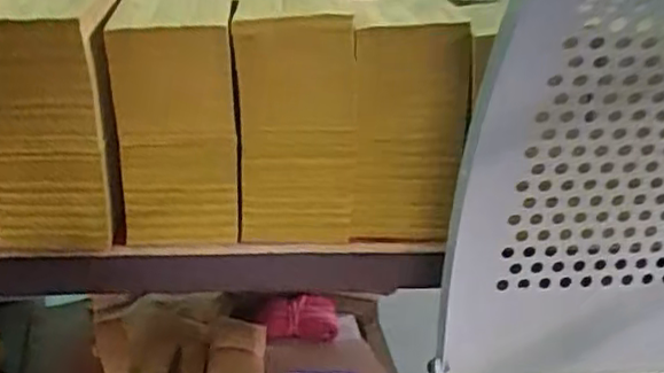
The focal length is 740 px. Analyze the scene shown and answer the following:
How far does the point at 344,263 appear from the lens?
2.609 feet

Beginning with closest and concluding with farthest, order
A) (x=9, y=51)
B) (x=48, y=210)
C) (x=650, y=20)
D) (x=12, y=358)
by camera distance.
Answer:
(x=650, y=20), (x=9, y=51), (x=48, y=210), (x=12, y=358)

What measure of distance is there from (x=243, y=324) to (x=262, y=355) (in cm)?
6.3

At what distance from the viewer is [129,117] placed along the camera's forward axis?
674 mm

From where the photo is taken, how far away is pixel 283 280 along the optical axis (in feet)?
2.646

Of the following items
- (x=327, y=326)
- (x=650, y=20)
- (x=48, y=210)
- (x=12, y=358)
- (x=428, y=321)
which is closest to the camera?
(x=650, y=20)

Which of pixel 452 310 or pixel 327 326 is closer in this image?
pixel 452 310

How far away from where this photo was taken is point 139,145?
69.0cm

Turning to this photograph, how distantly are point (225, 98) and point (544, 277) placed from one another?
328 millimetres

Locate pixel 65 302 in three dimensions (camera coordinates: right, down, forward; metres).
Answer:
(-0.514, 0.223, 1.389)

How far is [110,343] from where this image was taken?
1.202m

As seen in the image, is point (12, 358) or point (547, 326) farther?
point (12, 358)

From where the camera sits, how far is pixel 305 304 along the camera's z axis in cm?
114.4

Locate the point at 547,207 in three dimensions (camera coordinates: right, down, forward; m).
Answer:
(0.184, 0.018, 0.642)

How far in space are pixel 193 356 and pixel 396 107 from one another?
507mm

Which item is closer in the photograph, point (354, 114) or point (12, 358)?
point (354, 114)

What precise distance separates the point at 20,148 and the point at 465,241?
0.420 m

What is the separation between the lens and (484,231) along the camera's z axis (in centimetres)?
64.5

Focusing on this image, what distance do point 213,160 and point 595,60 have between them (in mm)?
346

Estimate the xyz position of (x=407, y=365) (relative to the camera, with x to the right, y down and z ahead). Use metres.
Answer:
(0.186, 0.441, 1.814)

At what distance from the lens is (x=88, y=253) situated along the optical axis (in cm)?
72.6

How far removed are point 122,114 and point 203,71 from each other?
95 mm

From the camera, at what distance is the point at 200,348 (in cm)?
106.8
